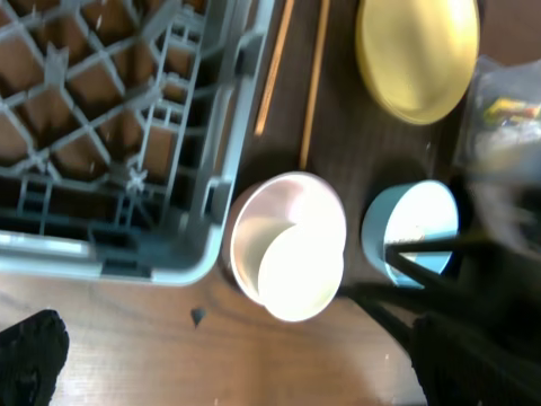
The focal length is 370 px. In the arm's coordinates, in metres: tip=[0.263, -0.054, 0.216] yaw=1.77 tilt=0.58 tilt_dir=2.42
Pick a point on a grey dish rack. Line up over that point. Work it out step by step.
Grey dish rack: pixel (9, 214)
Where the gripper would land: (105, 215)
Error right in the image ≈ -0.064 m
Error up in the image ≈ 0.005 m
Image right, in the arm's axes = (cos(yaw), sin(yaw)) = (cos(1.77), sin(1.77)) = (-0.198, 0.980)
Image up, in the arm's axes = (-sin(yaw), cos(yaw)) = (-0.980, -0.198)
Move = error right × image right + error up × image up = -0.064 × (-0.198, 0.980) + 0.005 × (-0.980, -0.198) = (0.008, -0.064) m
Target = tip + move = (0.263, -0.054) + (0.008, -0.064) = (0.271, -0.118) m
Distance to move = √(0.008² + (-0.064)²) = 0.064 m
Lined up already (within 0.02 m)? 0.064 ≥ 0.02, so no
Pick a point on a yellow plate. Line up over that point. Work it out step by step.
Yellow plate: pixel (417, 34)
Where the gripper would land: (105, 215)
Error right in the image ≈ 0.335 m
Error up in the image ≈ 0.186 m
Image right, in the arm's axes = (cos(yaw), sin(yaw)) = (cos(1.77), sin(1.77)) = (-0.198, 0.980)
Image up, in the arm's axes = (-sin(yaw), cos(yaw)) = (-0.980, -0.198)
Move = error right × image right + error up × image up = 0.335 × (-0.198, 0.980) + 0.186 × (-0.980, -0.198) = (-0.249, 0.291) m
Target = tip + move = (0.263, -0.054) + (-0.249, 0.291) = (0.014, 0.237) m
Distance to move = √((-0.249)² + 0.291²) = 0.383 m
Lined up already (within 0.02 m)? 0.383 ≥ 0.02, so no
